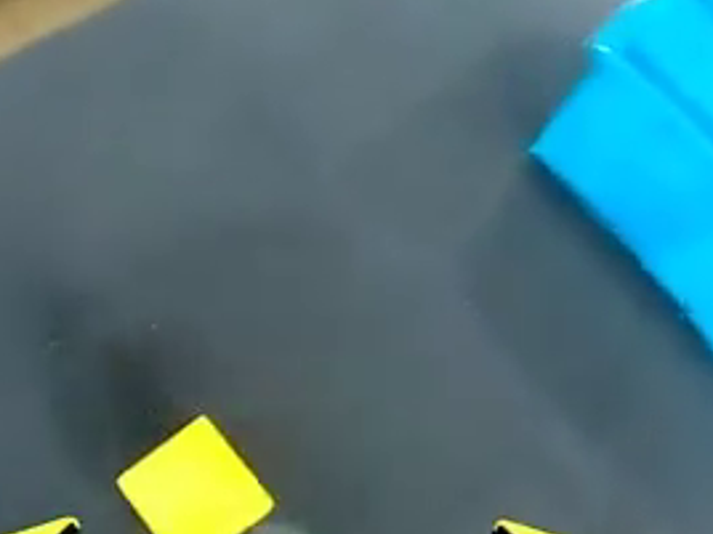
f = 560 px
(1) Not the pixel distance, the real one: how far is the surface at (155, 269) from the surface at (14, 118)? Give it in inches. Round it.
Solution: approximately 4 inches
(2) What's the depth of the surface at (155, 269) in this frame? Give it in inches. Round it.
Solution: approximately 7 inches
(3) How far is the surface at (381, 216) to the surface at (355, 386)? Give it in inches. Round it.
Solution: approximately 3 inches
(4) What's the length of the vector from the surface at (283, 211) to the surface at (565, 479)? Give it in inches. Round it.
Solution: approximately 6 inches
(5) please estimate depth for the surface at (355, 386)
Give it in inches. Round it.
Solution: approximately 7 inches
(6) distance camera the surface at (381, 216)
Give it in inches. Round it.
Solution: approximately 8 inches
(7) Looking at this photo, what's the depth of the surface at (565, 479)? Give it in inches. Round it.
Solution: approximately 7 inches
